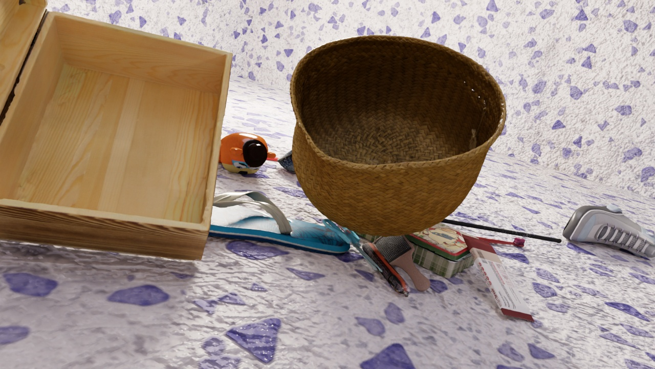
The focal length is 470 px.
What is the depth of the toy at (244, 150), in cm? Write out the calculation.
Edges: (219, 155), (276, 155)
Real size across the view ≈ 12.0 cm
Apparent size = 276 − 219 = 57 px
Depth = focal length × real size / apparent size = 470 × 12.0 / 57 = 98.9 cm
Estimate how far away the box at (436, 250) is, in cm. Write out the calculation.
Edges: (427, 228), (452, 277)
Real size across the view ≈ 9.2 cm
Apparent size = √((452 − 427)² + (277 − 228)²) = 55 px
Depth = focal length × real size / apparent size = 470 × 9.2 / 55 = 78.6 cm
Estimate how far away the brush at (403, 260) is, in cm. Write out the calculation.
Edges: (381, 236), (428, 288)
Real size across the view ≈ 10.3 cm
Apparent size = √((428 − 381)² + (288 − 236)²) = 70 px
Depth = focal length × real size / apparent size = 470 × 10.3 / 70 = 69.2 cm
